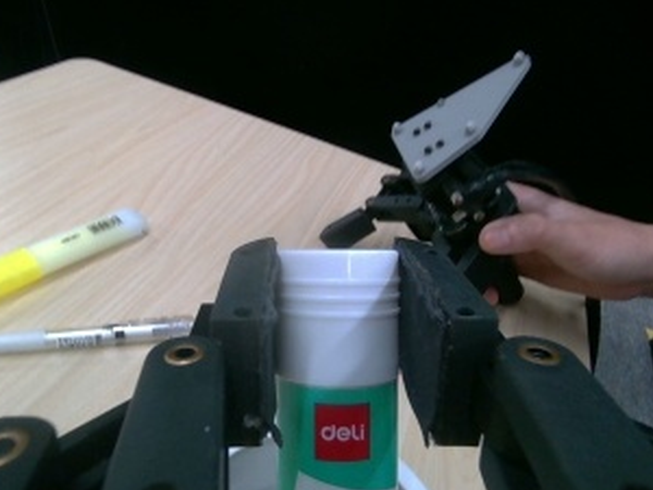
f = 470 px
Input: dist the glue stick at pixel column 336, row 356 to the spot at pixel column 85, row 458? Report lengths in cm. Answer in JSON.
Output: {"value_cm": 4.5}
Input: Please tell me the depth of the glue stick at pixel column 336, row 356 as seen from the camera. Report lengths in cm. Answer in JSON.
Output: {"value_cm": 8.8}
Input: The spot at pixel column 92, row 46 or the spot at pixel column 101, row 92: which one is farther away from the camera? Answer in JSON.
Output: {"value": "spot at pixel column 92, row 46"}
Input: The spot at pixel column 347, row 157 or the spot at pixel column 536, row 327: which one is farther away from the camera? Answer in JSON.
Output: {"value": "spot at pixel column 347, row 157"}
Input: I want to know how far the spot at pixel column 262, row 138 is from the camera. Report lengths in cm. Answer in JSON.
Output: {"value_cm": 48.6}
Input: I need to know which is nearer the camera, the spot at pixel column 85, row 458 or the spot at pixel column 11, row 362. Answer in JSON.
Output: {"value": "spot at pixel column 85, row 458"}
